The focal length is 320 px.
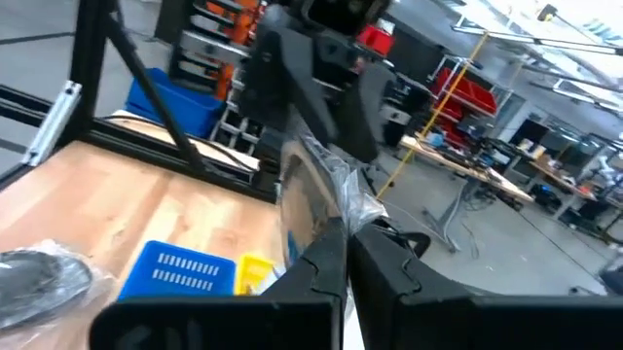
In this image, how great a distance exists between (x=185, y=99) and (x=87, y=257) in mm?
1864

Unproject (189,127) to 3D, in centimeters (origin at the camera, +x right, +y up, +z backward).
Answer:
(-83.5, 33.2, -212.3)

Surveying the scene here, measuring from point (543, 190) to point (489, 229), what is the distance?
1.898 metres

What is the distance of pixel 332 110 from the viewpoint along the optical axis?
223 millimetres

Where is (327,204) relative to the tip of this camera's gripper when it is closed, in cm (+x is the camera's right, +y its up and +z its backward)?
(-0.5, 0.9, 0.0)

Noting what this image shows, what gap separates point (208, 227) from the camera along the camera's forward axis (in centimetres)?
53.6

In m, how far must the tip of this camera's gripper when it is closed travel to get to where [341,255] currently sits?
0.034

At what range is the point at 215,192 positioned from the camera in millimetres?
630

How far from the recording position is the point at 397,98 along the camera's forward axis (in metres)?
0.245

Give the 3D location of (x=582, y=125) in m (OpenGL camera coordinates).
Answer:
(4.053, 0.766, -4.666)

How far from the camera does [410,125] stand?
0.819ft

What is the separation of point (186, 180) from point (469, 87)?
5.140 metres

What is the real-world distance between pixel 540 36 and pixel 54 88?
5.774 metres

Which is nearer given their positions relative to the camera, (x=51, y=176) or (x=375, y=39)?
(x=51, y=176)

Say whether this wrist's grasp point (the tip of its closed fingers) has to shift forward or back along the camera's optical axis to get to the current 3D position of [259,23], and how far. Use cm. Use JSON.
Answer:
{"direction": "forward", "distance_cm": 7.8}

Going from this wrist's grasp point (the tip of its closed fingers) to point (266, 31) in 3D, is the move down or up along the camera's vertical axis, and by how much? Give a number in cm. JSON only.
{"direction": "up", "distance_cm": 9.9}

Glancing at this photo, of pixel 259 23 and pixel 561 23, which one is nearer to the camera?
pixel 259 23

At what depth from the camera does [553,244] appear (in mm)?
4423

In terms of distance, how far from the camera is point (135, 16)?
385.3 centimetres

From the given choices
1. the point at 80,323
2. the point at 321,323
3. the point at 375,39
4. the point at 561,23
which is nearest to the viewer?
the point at 321,323

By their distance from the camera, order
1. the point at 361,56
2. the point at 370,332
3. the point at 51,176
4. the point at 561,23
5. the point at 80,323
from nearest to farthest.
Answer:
the point at 370,332 → the point at 361,56 → the point at 80,323 → the point at 51,176 → the point at 561,23

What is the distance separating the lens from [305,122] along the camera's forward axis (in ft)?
0.538

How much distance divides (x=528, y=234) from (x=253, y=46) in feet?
17.433

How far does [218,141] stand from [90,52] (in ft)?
5.935

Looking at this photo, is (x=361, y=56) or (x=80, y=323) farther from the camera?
(x=80, y=323)

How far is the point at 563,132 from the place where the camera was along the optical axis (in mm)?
4753

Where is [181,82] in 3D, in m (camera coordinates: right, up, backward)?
(-0.081, 0.059, -0.194)
